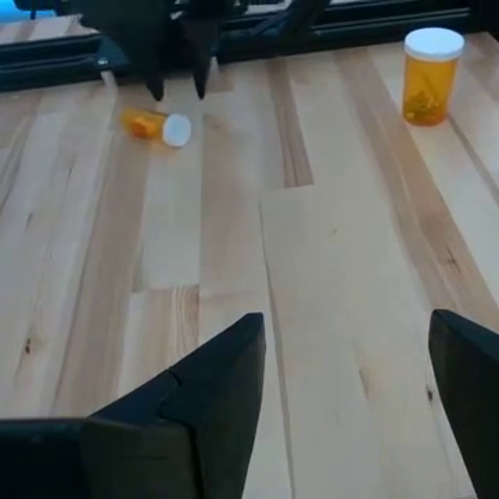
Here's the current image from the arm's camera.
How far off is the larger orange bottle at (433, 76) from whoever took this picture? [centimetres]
around 35.5 centimetres
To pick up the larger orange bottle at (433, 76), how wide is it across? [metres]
around 0.041 metres
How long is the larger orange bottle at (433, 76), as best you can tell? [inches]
around 3.0 inches
